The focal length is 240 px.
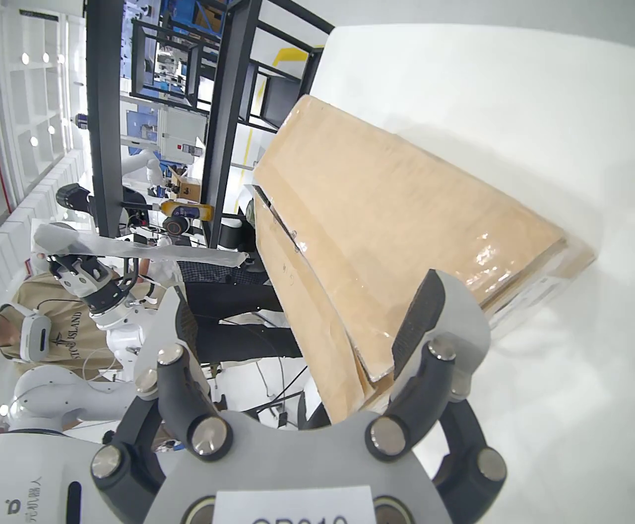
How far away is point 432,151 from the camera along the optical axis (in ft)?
1.043

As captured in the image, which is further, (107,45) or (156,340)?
(107,45)

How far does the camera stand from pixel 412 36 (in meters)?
0.337

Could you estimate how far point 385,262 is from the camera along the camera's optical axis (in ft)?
0.534

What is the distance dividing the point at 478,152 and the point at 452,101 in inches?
3.29

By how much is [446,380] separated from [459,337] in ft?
0.052

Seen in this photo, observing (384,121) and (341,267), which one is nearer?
(341,267)

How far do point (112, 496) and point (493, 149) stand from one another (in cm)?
37.3

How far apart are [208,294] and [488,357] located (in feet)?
3.196

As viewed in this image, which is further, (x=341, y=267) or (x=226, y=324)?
(x=226, y=324)

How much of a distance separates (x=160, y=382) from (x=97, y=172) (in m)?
0.813

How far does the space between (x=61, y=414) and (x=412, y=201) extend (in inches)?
28.86

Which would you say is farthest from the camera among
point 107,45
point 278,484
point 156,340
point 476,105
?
point 107,45

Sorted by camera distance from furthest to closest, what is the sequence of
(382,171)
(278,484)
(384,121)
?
1. (384,121)
2. (382,171)
3. (278,484)

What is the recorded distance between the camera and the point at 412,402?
0.065 m

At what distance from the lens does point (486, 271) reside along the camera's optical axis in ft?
0.395

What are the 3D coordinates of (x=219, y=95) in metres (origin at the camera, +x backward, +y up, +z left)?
(-0.879, 0.642, 0.344)

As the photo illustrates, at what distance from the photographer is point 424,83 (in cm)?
32.3

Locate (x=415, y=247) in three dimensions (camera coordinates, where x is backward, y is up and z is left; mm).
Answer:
(-150, 10, -67)

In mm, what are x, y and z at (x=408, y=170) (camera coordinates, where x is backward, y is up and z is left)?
(-165, 65, -69)

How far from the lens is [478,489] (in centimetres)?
5.9

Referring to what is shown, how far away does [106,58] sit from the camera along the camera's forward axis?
1.770 ft

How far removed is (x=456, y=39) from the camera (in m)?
0.280
